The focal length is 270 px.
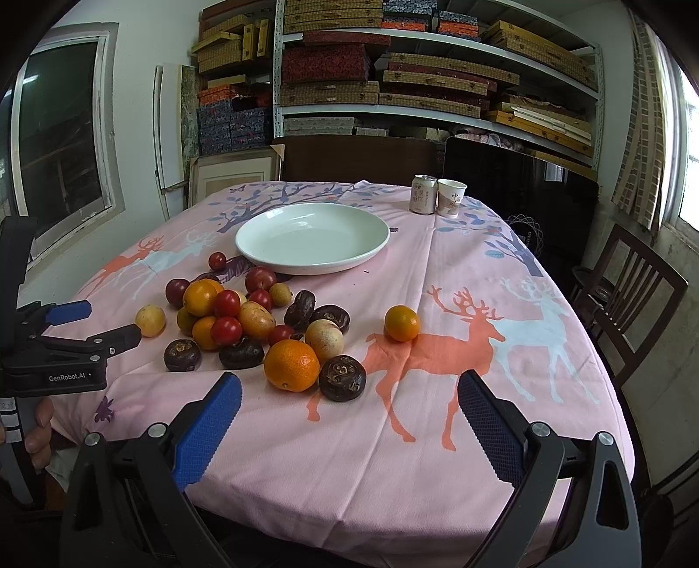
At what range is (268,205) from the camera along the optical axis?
0.640 meters

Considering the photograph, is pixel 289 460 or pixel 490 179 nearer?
pixel 289 460

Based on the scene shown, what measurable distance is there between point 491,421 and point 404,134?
60.66 inches

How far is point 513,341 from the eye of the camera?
0.272 meters

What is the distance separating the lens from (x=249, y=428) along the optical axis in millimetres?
185

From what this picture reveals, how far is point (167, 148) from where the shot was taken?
45.72 inches

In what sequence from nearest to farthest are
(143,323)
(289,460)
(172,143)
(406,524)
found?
(406,524)
(289,460)
(143,323)
(172,143)

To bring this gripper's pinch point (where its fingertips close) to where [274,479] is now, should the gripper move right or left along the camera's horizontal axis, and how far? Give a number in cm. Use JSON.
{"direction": "left", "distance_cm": 5.3}

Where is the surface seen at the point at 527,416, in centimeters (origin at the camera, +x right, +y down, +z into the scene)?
(16.1, 10.8, 19.0)

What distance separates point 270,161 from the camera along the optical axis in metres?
1.304

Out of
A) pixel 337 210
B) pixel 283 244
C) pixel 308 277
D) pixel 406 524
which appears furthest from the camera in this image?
pixel 337 210

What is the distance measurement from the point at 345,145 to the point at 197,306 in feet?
4.300

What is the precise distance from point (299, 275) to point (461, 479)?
0.300 meters

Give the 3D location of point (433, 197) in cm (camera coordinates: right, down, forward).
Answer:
(19.8, -24.2, 59.6)

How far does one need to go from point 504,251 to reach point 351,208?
313 millimetres

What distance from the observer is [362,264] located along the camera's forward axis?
1.339 ft

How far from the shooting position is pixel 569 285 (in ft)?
4.046

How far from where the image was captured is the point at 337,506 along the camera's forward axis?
13.5cm

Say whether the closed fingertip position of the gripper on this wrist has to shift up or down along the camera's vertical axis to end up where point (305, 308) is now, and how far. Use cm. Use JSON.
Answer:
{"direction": "up", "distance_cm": 2.6}

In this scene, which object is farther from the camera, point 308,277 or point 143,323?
point 308,277

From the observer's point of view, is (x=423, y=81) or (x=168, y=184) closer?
(x=423, y=81)

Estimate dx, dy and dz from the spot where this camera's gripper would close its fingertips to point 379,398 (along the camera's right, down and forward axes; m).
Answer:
(0.023, 0.048, 0.086)

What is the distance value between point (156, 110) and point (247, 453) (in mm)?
1781

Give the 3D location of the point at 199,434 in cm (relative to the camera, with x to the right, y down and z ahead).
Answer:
(-5.0, 4.5, 7.0)

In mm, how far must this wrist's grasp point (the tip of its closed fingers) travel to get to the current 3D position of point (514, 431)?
81

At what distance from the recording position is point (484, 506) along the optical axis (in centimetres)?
12.8

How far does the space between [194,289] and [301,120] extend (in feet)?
4.647
